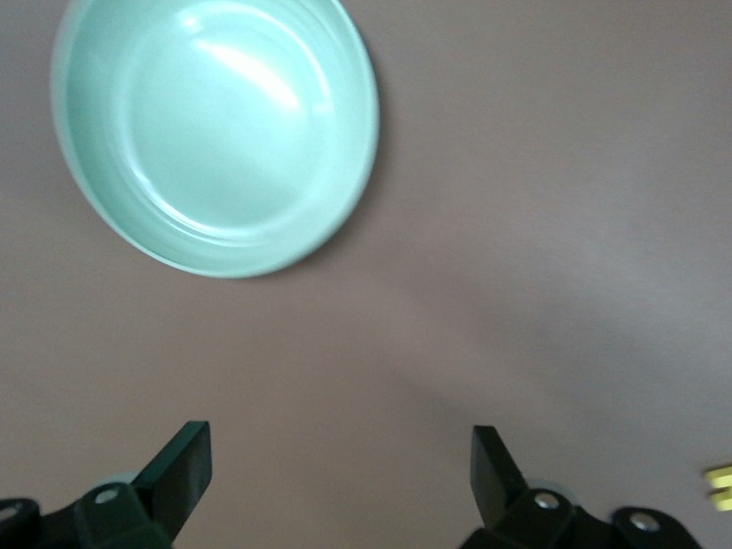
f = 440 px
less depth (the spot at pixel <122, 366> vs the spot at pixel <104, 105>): spot at pixel <104, 105>
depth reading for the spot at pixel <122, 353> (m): 0.34
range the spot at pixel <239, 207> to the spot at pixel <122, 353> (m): 0.15
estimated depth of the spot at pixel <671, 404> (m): 0.32
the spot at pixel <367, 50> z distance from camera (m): 0.28
